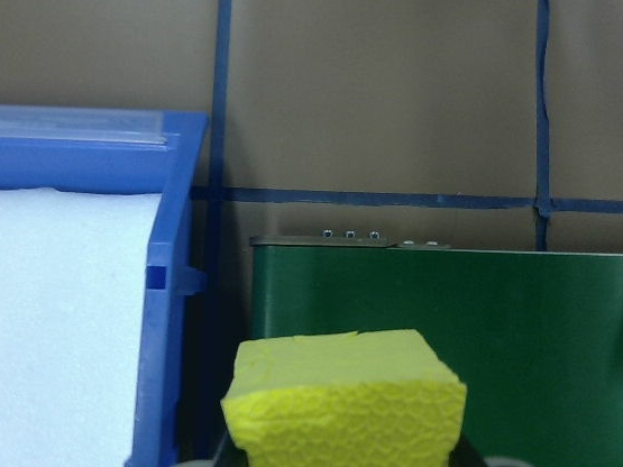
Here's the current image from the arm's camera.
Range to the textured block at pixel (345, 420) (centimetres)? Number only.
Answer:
12.1
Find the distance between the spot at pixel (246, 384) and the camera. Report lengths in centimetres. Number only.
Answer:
12.7
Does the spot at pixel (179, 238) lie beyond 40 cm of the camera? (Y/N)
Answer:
N.
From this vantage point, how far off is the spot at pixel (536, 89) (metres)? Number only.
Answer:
0.393
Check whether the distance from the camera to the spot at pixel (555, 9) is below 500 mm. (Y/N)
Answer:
Y.
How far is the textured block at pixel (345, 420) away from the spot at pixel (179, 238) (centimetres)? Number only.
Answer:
16.0
